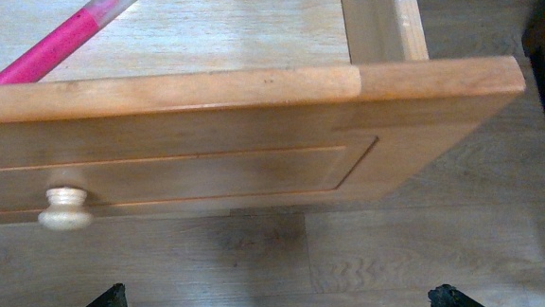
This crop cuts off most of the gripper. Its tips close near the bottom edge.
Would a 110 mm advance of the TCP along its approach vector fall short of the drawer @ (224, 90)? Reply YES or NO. NO
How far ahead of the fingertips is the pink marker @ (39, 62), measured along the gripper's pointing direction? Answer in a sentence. The pink marker @ (39, 62) is 175 mm ahead.
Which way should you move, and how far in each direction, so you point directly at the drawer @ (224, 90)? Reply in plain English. 14 mm left and 42 mm up to line up with the drawer @ (224, 90).
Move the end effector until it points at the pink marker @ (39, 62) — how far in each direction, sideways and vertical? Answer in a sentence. The move is 137 mm left and 32 mm up.
